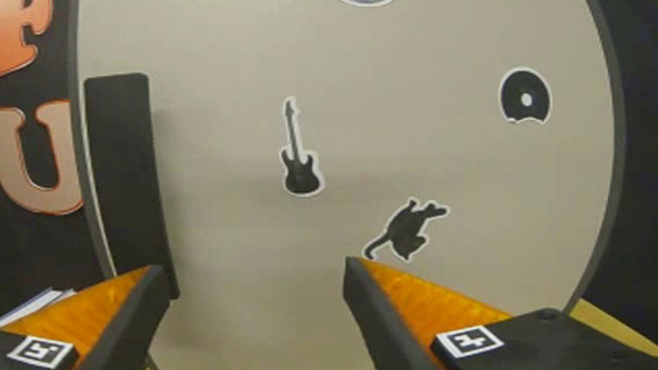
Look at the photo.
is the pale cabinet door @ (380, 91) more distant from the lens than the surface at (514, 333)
yes
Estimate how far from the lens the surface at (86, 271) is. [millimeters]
around 702 millimeters
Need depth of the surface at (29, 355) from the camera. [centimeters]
around 6.1 centimeters
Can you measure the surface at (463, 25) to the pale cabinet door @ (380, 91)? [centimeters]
around 8.4 centimeters
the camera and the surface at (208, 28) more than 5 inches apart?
yes
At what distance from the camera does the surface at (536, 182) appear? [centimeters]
around 25.9 centimeters
